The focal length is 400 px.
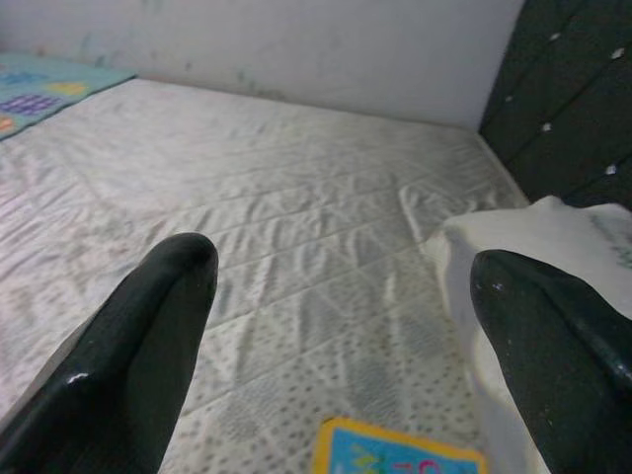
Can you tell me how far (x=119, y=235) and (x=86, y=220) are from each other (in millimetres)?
77

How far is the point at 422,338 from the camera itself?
0.582 metres

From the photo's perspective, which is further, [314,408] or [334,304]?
[334,304]

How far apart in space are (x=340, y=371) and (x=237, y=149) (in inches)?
26.45

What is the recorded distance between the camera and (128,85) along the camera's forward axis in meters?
1.305

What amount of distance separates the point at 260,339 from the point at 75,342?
48.9cm

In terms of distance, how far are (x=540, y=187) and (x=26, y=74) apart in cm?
150.5

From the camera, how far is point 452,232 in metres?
0.652

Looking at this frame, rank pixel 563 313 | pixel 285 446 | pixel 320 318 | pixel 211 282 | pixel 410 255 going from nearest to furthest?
1. pixel 563 313
2. pixel 211 282
3. pixel 285 446
4. pixel 320 318
5. pixel 410 255

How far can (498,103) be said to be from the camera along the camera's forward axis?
1.224m

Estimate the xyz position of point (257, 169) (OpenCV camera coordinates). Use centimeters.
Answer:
(-14.9, -15.2, 93.6)

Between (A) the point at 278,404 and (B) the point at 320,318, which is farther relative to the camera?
(B) the point at 320,318

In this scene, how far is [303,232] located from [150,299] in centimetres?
68.4

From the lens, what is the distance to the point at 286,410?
45.7 cm

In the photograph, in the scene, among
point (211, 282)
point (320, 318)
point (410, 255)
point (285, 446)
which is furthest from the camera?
point (410, 255)

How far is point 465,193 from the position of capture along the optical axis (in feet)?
3.207

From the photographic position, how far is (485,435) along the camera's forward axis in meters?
0.416

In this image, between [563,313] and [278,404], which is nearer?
[563,313]

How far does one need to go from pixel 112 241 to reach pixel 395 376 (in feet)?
1.605

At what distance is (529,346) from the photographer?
7.7 cm

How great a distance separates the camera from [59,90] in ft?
3.871

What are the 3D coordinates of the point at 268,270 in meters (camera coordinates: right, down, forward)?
(-0.086, 0.057, 0.650)

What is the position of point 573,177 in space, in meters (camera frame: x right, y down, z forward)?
(0.513, -0.117, 0.821)
